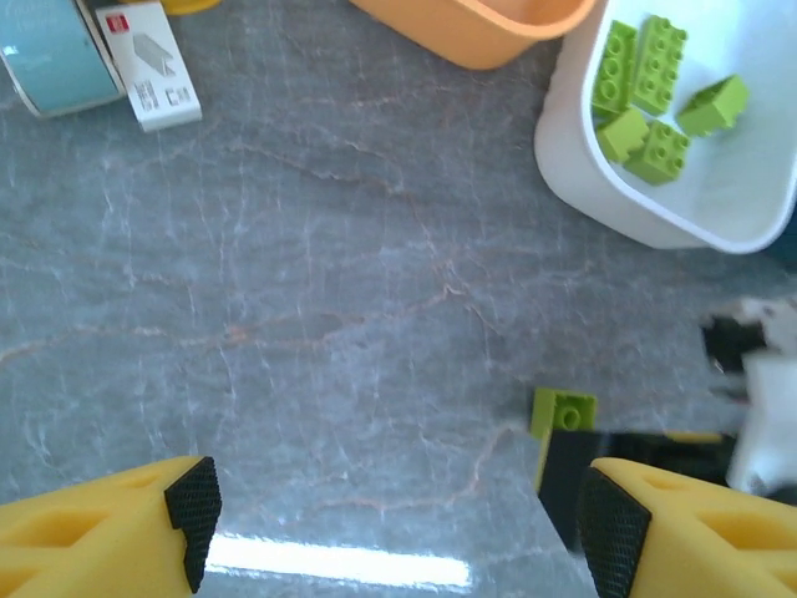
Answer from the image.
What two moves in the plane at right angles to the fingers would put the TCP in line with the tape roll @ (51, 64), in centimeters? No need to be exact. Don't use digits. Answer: Left fourteen centimetres and up seven centimetres.
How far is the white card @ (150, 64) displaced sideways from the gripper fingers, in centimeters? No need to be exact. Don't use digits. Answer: Left twelve centimetres.
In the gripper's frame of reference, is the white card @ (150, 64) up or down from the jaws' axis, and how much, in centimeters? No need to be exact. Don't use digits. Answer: Up seven centimetres.
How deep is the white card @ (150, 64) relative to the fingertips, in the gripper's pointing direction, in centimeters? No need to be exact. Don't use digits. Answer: Nineteen centimetres.
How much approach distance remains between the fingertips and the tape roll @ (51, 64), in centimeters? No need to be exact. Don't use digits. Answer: Fifteen centimetres.
